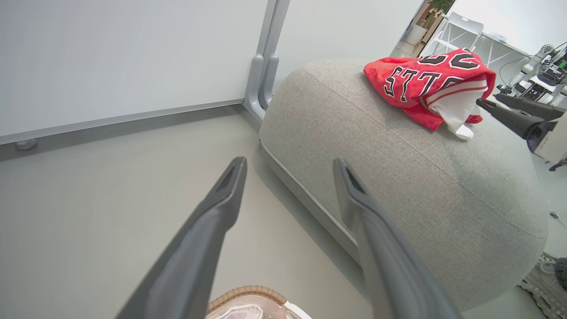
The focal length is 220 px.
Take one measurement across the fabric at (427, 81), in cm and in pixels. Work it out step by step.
Physical span: about 19.2 cm
Edge pixels: (374, 61), (476, 99)
Apparent span = sqrt((476 - 374)^2 + (99 - 61)^2) = 109 px
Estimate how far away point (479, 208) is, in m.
0.31
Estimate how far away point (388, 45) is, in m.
1.26
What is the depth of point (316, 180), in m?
0.47
